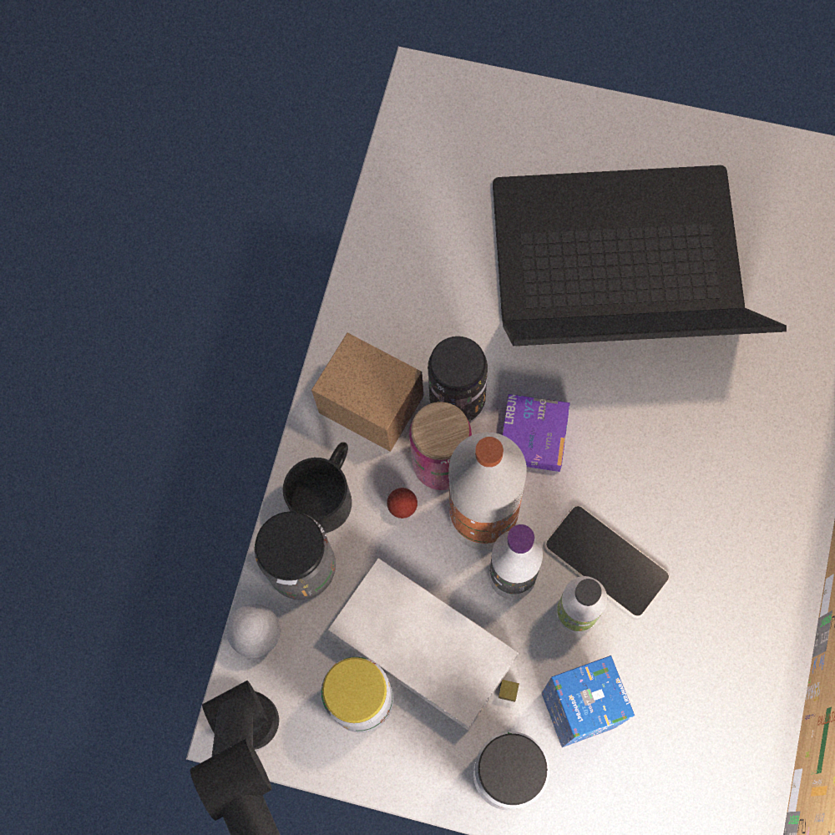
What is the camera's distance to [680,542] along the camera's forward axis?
1673mm

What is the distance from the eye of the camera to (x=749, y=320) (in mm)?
1620

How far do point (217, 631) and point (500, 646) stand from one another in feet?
3.268

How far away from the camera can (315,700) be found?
1.625 metres

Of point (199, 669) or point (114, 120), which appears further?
point (114, 120)

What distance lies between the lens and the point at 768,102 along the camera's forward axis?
276.5 cm

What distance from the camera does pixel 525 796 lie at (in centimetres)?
143.6

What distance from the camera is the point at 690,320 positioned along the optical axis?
165.2 centimetres

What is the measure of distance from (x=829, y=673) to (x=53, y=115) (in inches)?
80.35

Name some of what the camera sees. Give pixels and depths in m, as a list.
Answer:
- box (587, 701): 1.439 m

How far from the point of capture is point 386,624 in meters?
1.603

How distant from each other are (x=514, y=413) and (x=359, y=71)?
4.475ft

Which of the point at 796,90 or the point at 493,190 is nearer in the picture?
the point at 493,190

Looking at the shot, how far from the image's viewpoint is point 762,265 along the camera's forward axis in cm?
178.7

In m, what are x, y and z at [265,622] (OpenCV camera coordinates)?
(-0.186, 0.252, 1.596)

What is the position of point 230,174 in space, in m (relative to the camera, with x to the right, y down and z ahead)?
(-0.397, -0.514, 2.749)

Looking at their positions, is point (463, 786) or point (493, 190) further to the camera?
point (493, 190)

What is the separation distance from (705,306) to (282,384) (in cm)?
107.5
